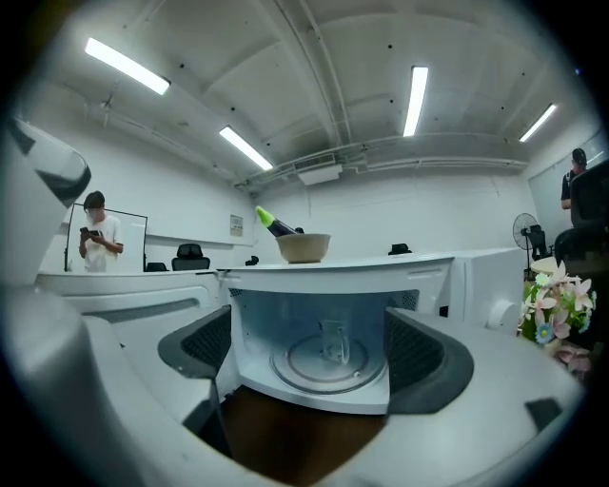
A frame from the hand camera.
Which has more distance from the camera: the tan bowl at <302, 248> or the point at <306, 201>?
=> The point at <306, 201>
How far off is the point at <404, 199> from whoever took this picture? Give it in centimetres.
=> 289 cm
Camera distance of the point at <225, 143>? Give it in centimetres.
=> 250 cm
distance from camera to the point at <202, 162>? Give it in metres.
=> 2.64 m
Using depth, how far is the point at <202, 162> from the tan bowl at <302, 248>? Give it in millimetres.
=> 3798 mm
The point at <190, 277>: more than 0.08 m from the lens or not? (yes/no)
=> Yes
